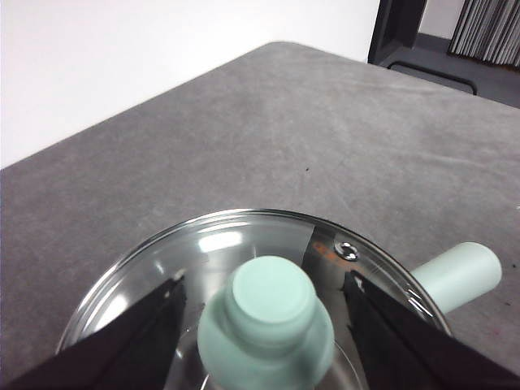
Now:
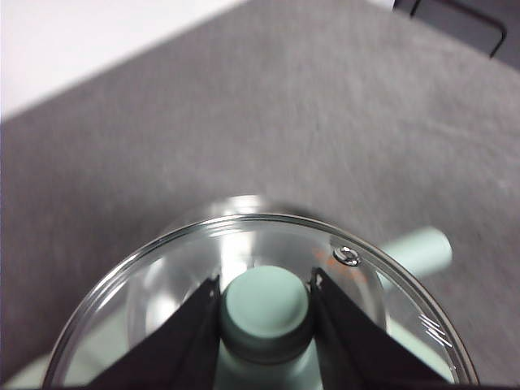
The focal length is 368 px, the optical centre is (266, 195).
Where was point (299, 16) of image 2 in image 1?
[275, 75]
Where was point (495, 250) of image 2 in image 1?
out of view
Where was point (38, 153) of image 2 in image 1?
out of view
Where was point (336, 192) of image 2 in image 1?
hidden
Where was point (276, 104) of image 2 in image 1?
[261, 151]
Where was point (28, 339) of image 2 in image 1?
out of view
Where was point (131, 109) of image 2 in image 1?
[104, 169]
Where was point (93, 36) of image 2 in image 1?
[63, 101]
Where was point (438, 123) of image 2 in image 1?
[434, 155]
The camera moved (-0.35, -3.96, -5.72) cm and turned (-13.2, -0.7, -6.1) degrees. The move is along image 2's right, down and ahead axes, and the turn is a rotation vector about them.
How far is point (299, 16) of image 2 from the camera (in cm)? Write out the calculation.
Match in image 1: (275, 75)
Lens distortion: small
Without the rotation = (275, 75) rotated by (13.2, 0.7, 6.1) degrees = (300, -26)
Parallax in y = -26 - 16 = -42 px
Pixels from centre = -26 - 195 = -221 px
Depth = (focal length * move down - pixels from centre * move ahead) / parallax = (368 * (-3.96) - (-221) * (-5.72)) / (-42) = (-1457.28 - 1264.12) / (-42) = -2721.4 / (-42) = 64.8 cm
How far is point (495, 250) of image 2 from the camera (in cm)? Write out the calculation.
Match in image 1: out of view, so can't triangulate
Depth ≈ 43.0 cm
